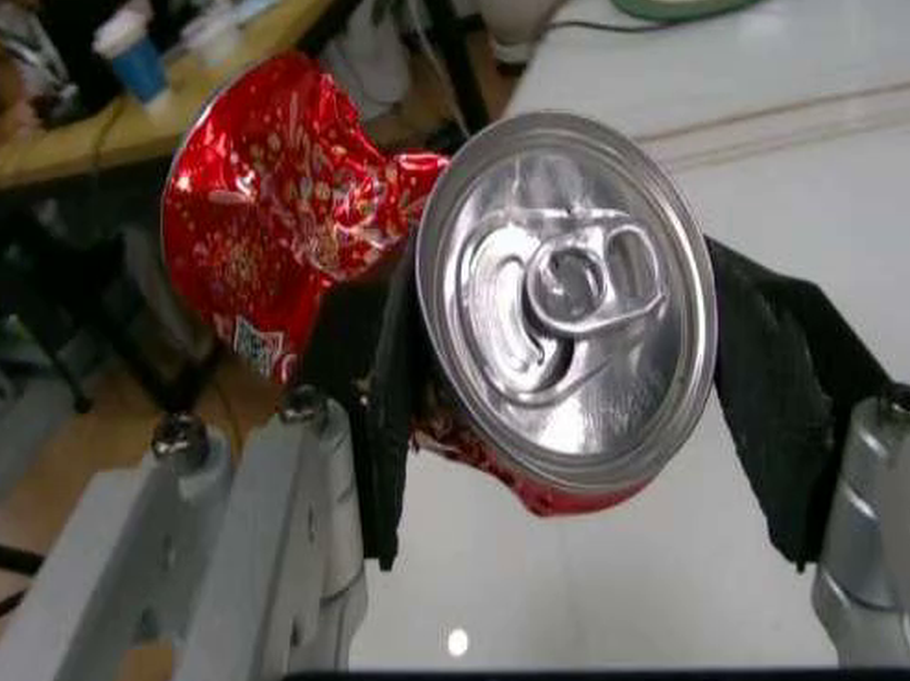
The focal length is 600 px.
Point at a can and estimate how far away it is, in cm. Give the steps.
Location: (563, 274)
Opposite edges: (425, 319), (713, 305)
Size in the image = sqrt((713 - 425)**2 + (319 - 305)**2) = 288 px
Real size ~ 5.3 cm
Distance from the camera = focal length * real size / size in the image = 600 * 5.3 / 288 = 11.0 cm
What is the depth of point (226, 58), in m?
1.159
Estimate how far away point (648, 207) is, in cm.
11.6
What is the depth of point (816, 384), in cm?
8.7
